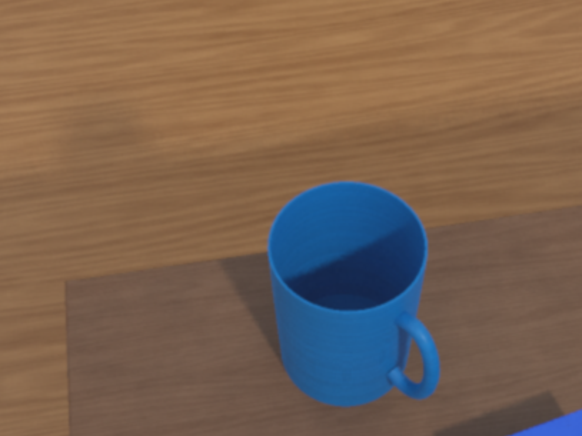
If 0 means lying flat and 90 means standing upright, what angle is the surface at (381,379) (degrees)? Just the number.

87

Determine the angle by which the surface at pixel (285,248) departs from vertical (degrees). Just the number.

2

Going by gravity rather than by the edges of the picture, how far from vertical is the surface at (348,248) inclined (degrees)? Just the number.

2

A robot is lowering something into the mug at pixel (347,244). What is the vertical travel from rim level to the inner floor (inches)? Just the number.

4.9

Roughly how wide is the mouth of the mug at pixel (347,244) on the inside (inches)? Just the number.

3.7

